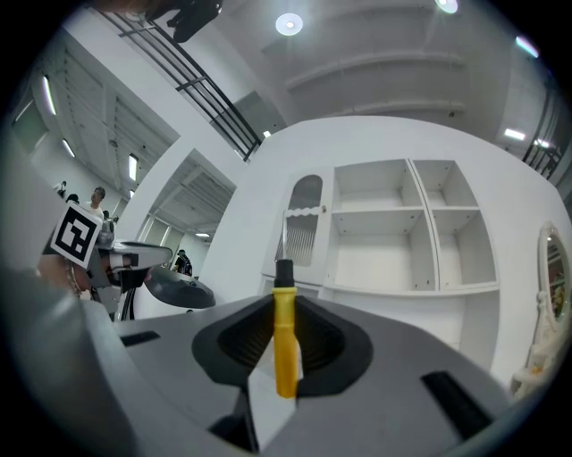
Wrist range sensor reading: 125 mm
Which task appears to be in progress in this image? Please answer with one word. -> Grasping
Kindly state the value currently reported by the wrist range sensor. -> The wrist range sensor reports 125 mm.
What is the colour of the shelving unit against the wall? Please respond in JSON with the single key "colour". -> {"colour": "white"}
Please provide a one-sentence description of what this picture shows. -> A wide-angle view from a gripper shows a yellow and black handled tool held upright in front of a white shelving unit, with a black-and-white square marker and people visible to the left in a bright indoor space.
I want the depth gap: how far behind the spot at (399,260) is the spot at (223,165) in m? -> 1.08
